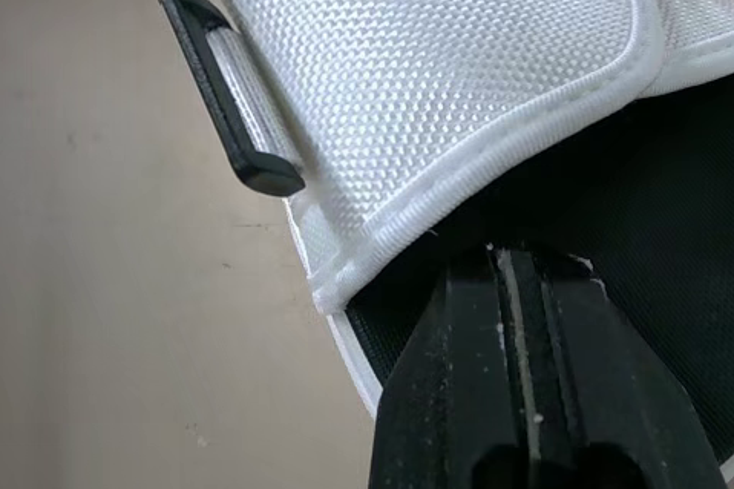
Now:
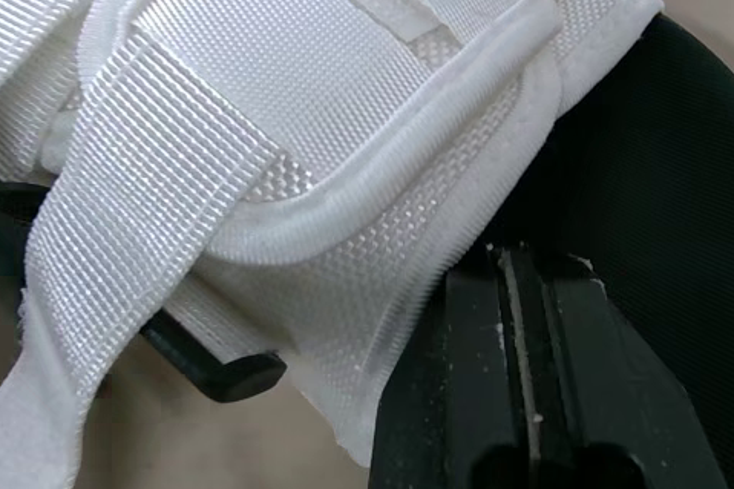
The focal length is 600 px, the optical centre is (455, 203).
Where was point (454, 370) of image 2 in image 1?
on the gripper
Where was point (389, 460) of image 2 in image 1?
on the gripper
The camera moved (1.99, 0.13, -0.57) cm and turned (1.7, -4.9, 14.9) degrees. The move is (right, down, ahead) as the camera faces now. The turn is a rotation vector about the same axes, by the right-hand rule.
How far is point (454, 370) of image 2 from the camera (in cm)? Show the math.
Match in image 1: it moves with the camera, so can't triangulate
Estimated depth ≈ 6.1 cm
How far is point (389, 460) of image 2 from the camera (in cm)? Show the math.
Match in image 1: it moves with the camera, so can't triangulate
Estimated depth ≈ 5.8 cm
